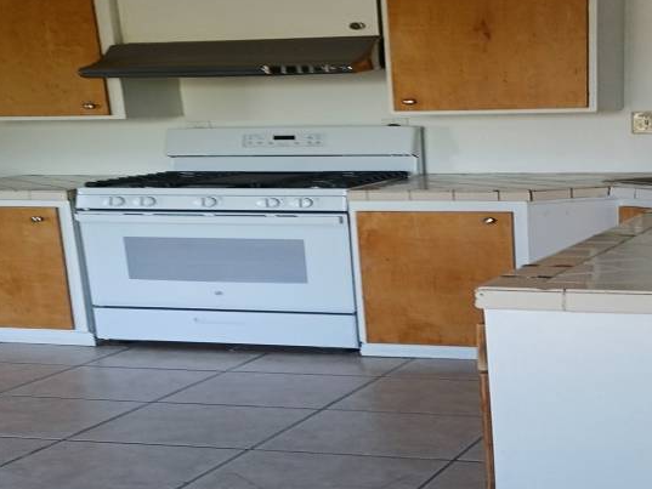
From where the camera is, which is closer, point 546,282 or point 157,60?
point 546,282

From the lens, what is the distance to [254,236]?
4506 mm

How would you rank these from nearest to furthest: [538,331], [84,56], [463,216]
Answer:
[538,331], [463,216], [84,56]

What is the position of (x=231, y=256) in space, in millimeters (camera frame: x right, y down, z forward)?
(-412, 53, 4577)

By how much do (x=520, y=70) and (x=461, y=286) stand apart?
902 mm

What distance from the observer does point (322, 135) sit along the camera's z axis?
16.1ft

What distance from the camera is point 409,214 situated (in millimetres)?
4230

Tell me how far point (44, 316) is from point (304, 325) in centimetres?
133

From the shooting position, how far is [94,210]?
4744 mm

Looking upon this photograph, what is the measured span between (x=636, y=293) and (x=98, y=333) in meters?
3.47

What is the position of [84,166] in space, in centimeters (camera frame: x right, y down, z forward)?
(-125, -40, 547)

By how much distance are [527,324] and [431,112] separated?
251cm

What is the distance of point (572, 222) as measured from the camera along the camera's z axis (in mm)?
4060

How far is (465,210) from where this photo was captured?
4129 millimetres

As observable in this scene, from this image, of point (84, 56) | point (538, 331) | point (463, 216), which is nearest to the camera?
point (538, 331)

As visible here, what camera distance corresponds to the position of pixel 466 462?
3208mm

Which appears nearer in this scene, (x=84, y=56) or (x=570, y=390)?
(x=570, y=390)

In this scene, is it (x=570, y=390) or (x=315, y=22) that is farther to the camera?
(x=315, y=22)

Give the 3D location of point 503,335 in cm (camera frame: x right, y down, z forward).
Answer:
(34, 17, 201)

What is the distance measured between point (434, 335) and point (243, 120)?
1521mm

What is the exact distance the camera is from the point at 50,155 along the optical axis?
553 cm

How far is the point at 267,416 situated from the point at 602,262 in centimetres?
186

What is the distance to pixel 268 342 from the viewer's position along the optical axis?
15.1ft
